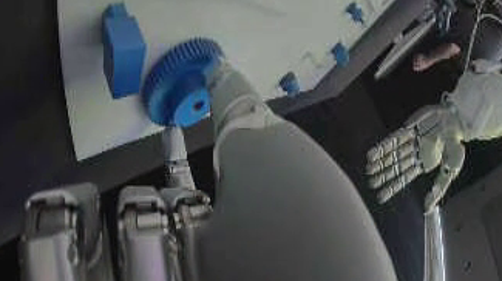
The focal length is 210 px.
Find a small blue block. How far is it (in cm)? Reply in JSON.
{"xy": [122, 48], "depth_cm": 6.0}
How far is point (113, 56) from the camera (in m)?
0.060
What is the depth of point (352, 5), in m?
0.177
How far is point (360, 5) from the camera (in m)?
0.189
